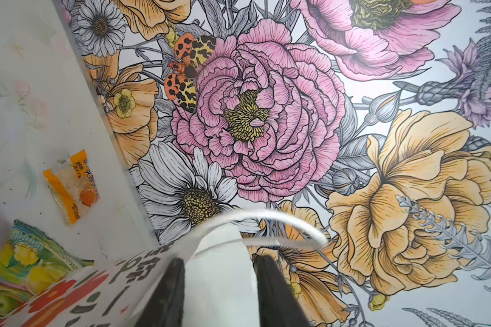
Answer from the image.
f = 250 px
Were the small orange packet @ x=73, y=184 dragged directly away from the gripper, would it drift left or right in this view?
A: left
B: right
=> A: left
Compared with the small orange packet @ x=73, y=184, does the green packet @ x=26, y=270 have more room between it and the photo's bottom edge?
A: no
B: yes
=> A: no
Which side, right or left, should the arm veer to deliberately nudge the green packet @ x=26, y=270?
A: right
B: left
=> B: left
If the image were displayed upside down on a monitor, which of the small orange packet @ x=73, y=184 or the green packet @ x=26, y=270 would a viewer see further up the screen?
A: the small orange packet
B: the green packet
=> B: the green packet
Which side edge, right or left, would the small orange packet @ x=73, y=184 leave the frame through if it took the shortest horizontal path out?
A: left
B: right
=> A: left
